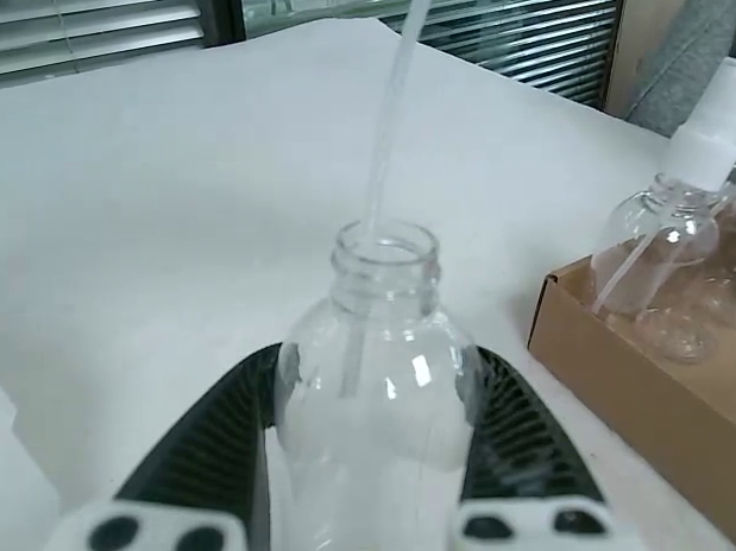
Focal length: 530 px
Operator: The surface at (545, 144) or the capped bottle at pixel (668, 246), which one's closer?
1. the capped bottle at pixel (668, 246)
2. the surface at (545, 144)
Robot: 1
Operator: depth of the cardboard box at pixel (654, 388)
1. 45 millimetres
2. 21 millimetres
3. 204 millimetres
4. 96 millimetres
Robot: 3
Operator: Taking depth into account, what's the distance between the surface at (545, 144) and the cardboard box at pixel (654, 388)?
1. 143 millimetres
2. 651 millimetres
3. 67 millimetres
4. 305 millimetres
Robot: 4
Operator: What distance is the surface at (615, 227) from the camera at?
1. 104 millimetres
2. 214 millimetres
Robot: 2
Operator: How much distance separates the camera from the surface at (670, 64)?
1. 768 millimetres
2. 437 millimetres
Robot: 2
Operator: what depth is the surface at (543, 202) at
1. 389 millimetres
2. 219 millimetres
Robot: 1
